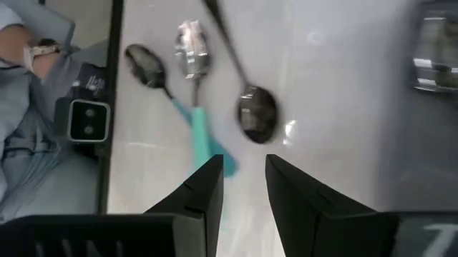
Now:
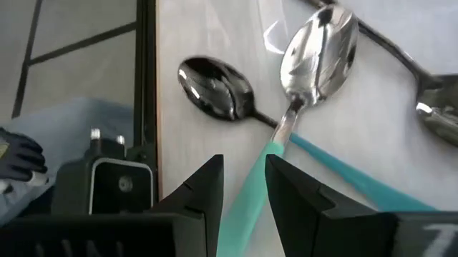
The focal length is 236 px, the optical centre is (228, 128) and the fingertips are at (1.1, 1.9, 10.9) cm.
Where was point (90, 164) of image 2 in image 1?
[70, 102]
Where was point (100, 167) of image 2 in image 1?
[77, 103]
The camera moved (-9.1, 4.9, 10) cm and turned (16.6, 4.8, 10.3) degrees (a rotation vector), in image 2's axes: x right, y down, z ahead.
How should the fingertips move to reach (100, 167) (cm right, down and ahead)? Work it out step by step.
In image 1: (77, 103)
Lens distortion: too large to triangulate
Depth ~ 11.8 cm
Right of the camera = (x - centre x) * depth / focal length = (100 - 228) * 11.8 / 236 = -6.4 cm
Down from the camera = (y - centre y) * depth / focal length = (167 - 128) * 11.8 / 236 = 2.0 cm
Offset = (right, down, depth) - fingertips = (-6.4, 2.0, 11.8) - (1.1, 1.9, 10.9) = (-7.5, 0.1, 0.9) cm
Between the fingers? no
